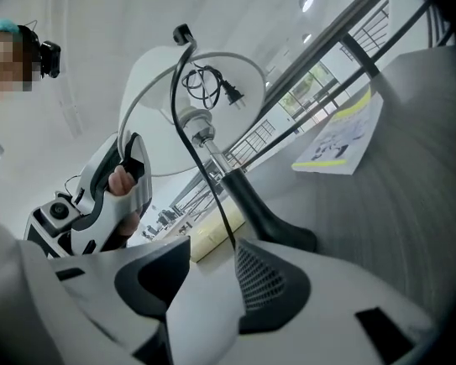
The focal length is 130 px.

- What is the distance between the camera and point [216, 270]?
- Seen from the camera, point [216, 270] lies at a depth of 25.4 cm.
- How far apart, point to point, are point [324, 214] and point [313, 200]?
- From point [324, 214] to point [313, 200] it is 4.2 cm.
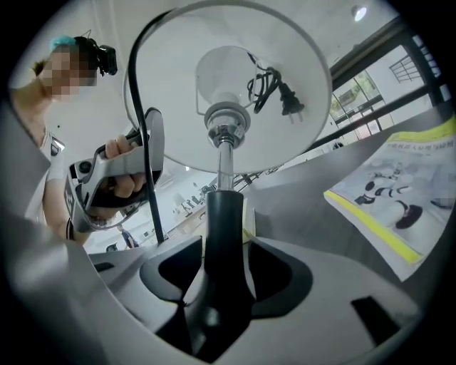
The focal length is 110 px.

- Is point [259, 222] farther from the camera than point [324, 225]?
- Yes.
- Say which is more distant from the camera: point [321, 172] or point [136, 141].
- Between point [321, 172] and point [136, 141], the object deeper in the scene is point [321, 172].
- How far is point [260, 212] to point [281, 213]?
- Point [260, 212] and point [281, 213] are 8.4 cm apart.
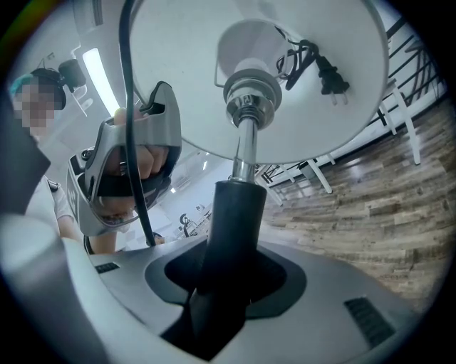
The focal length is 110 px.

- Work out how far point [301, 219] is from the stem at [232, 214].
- Between point [301, 219] and the stem at [232, 214], the distance is 158.5 cm.
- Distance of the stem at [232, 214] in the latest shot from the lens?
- Measured from the camera, the stem at [232, 214] in the latest shot is 6.8 cm away.
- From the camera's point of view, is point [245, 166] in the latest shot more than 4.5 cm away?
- Yes.
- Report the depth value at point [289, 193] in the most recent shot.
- Relative to the camera, point [289, 193] in the most recent shot sits at a depth of 202.3 cm.
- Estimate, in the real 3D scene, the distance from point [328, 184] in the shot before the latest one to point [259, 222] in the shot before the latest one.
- The straight-line distance between point [328, 184] in the shot before the latest one and point [259, 222] in the shot before the latest one is 19.4 cm.
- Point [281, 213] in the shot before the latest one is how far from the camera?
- The camera's distance to point [281, 213] in the shot before the latest one comes out to 24.3 cm.
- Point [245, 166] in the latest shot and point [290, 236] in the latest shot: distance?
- From point [245, 166] in the latest shot to point [290, 236] in the latest shot it is 148.2 cm.
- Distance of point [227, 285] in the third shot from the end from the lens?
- The photo places point [227, 285] in the third shot from the end at a depth of 19.7 cm.
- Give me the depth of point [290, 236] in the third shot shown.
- The camera depth at point [290, 236] in the third shot shown is 114.1 cm.
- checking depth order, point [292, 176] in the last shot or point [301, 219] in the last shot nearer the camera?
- Of point [301, 219] in the last shot and point [292, 176] in the last shot, the one nearer the lens is point [301, 219] in the last shot.
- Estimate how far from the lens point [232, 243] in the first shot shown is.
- Point [232, 243] in the first shot shown appears at a camera distance of 28.3 cm.
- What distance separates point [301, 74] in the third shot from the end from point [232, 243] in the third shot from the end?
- Point [232, 243] in the third shot from the end lies at a distance from point [301, 74] in the third shot from the end of about 72.6 cm.
